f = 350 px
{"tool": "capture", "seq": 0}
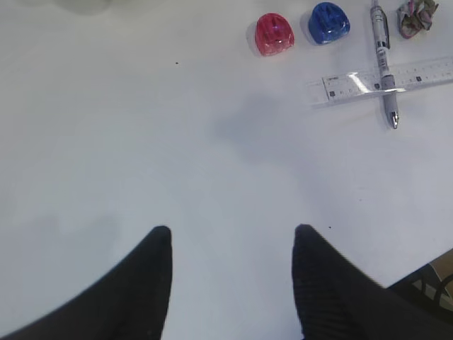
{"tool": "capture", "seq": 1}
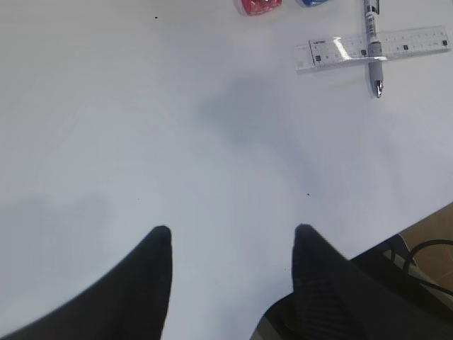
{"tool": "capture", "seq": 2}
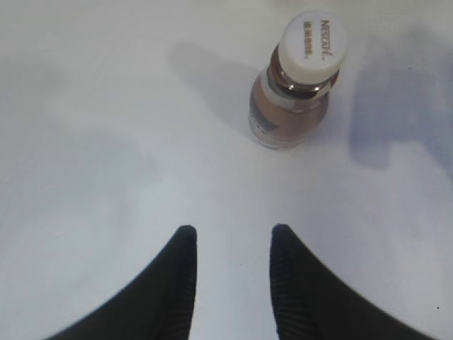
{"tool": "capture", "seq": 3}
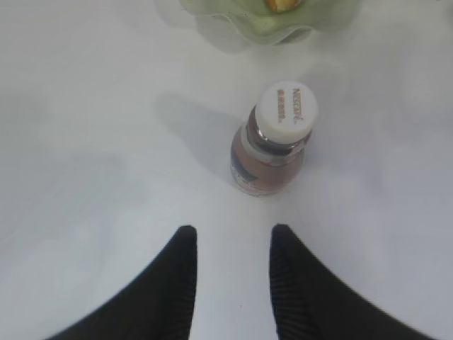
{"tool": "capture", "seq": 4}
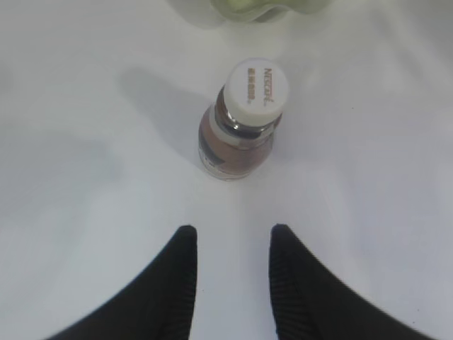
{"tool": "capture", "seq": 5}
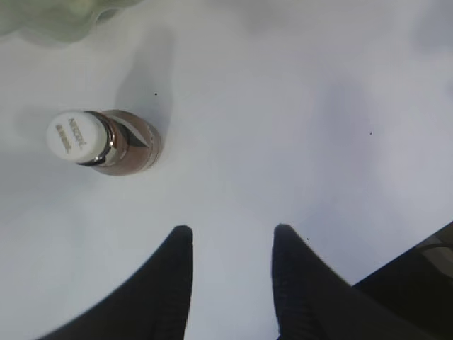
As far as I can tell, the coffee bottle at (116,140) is 241 mm from the camera.
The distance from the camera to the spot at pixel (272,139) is 376 mm.
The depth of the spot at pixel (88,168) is 371 mm.
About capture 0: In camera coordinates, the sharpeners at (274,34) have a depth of 360 mm.
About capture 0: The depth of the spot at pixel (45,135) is 343 mm.
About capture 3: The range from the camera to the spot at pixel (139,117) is 354 mm.
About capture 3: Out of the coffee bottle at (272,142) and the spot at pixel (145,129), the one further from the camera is the spot at pixel (145,129).
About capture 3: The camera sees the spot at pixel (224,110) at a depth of 355 mm.
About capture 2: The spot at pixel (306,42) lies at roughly 165 mm from the camera.
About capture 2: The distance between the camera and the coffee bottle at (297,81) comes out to 180 mm.
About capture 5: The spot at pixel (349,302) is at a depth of 74 mm.
